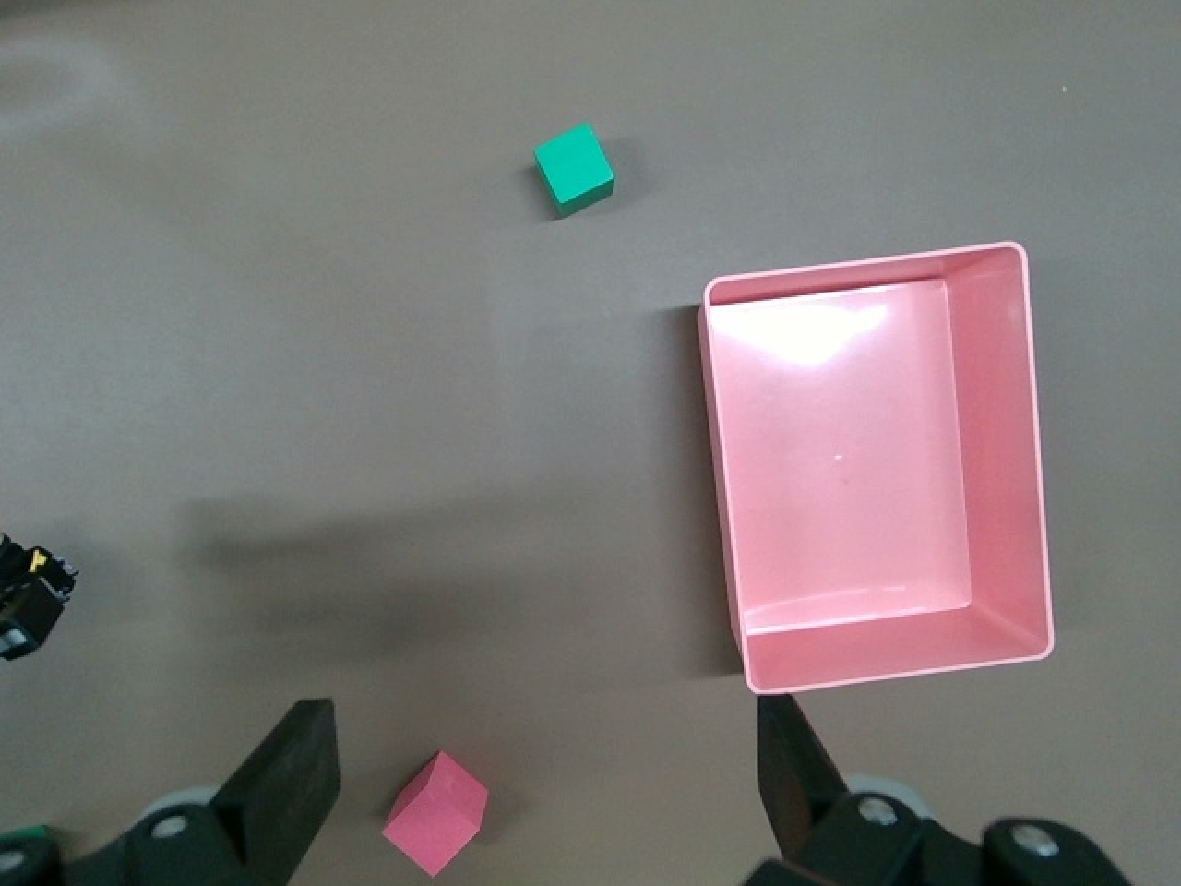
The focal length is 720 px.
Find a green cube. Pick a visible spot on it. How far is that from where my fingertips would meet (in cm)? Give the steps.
Where the fingertips would meet: at (548, 706), depth ≈ 16.4 cm
Green cube: at (572, 161), depth ≈ 57.0 cm
Forward = object depth - fingertip depth = 57.0 - 16.4 = 40.6 cm
Right of the fingertips ≈ -0.7 cm
Down from the fingertips ≈ -28.7 cm
Distance = sqrt(forward^2 + right^2 + down^2) = sqrt(40.6^2 + (-0.7)^2 + (-28.7)^2) = 49.7 cm
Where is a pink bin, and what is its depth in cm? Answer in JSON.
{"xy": [871, 392], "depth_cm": 63.3}
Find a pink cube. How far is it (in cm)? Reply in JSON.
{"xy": [436, 816], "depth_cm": 59.5}
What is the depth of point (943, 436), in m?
0.64
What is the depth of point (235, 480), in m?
0.64
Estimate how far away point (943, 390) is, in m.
0.63
